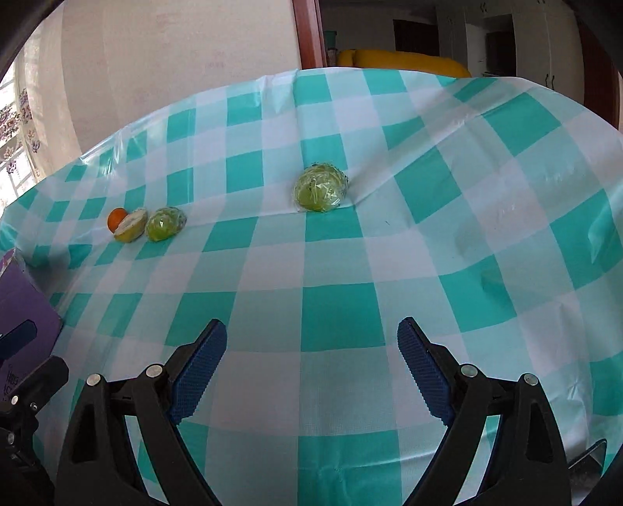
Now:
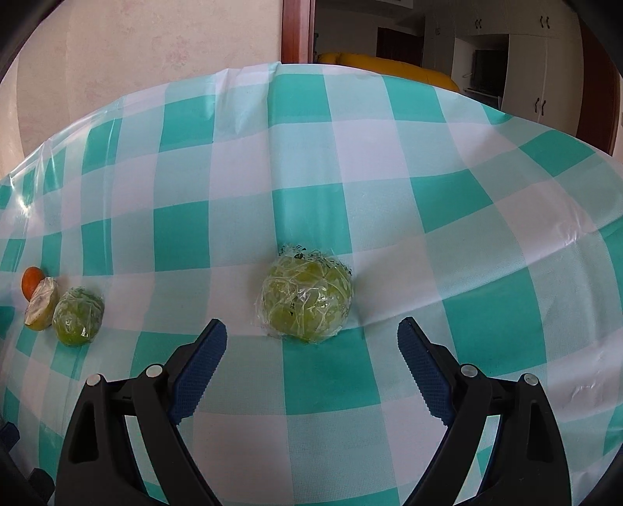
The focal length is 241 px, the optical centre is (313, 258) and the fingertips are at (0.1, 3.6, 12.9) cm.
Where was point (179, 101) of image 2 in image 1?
[236, 96]
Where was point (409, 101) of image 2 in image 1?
[381, 82]
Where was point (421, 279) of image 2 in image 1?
[382, 169]
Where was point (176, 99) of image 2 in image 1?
[234, 95]
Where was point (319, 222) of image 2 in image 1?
[328, 154]
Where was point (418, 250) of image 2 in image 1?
[383, 158]
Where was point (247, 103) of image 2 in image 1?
[281, 95]
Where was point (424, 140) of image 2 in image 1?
[391, 104]
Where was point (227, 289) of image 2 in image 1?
[274, 194]
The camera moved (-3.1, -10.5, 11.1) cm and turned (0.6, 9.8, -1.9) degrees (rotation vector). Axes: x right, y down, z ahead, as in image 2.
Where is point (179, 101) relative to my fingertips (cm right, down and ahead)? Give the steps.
Match in image 1: (236, 96)
Lens distortion: too large to triangulate
Estimated depth ≈ 17.4 cm
Right of the camera ≈ -13.4 cm
Down from the camera ≈ -15.8 cm
Offset = (right, down, depth) - fingertips = (-13.4, -15.8, 17.4) - (0.1, 3.6, 12.9) = (-13.5, -19.4, 4.5) cm
Would the fingertips close on that exact spot? no
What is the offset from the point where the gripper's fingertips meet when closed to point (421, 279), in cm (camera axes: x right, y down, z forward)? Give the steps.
Match in image 1: (382, 169)
Lens distortion: too large to triangulate
Estimated depth ≈ 13.8 cm
Right of the camera ≈ 6.7 cm
Down from the camera ≈ 1.3 cm
Offset = (right, down, depth) - fingertips = (6.7, 1.3, 13.8) - (0.1, 3.6, 12.9) = (6.6, -2.3, 0.9) cm
Would the fingertips close on that exact spot? no
